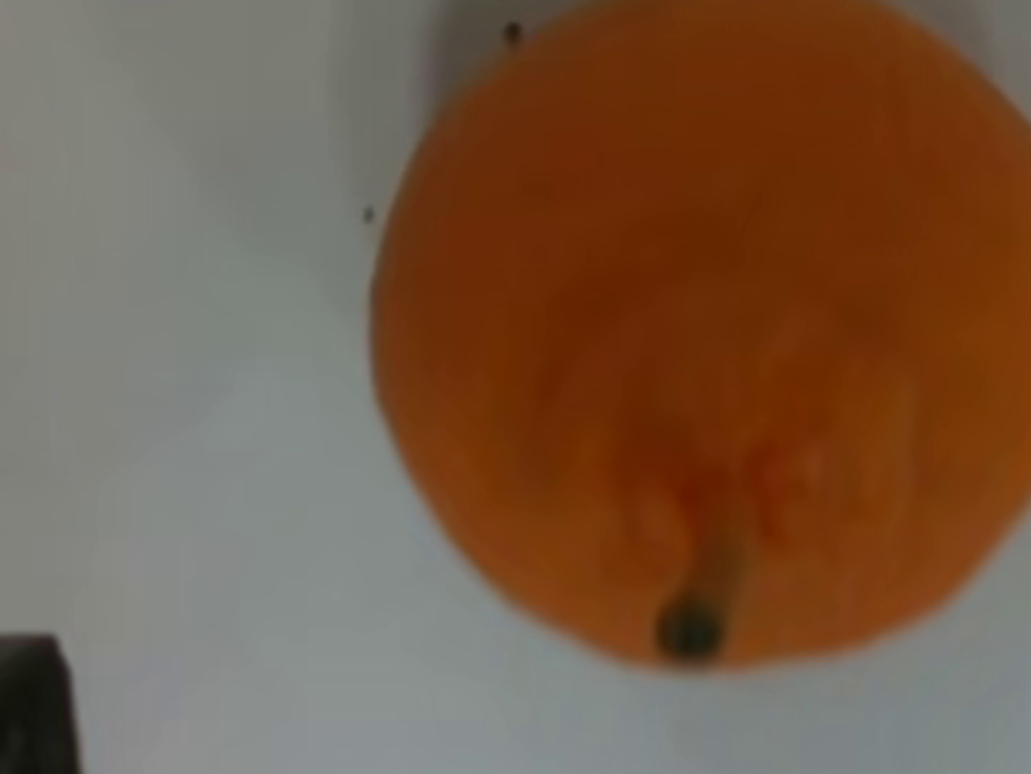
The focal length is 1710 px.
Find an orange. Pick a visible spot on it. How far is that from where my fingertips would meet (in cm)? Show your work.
Where the fingertips would meet: pixel (735, 761), depth: about 12.0 cm
Orange: pixel (732, 315), depth: about 16.5 cm
Forward = object depth - fingertip depth = 16.5 - 12.0 = 4.5 cm
Right of the fingertips: about 0.2 cm
Down from the fingertips: about -3.1 cm
Straight-line distance = sqrt(forward^2 + right^2 + down^2) = sqrt(4.5^2 + 0.2^2 + (-3.1)^2) = 5.5 cm
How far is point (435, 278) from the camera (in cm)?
18.2
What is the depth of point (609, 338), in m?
0.167
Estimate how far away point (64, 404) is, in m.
0.252
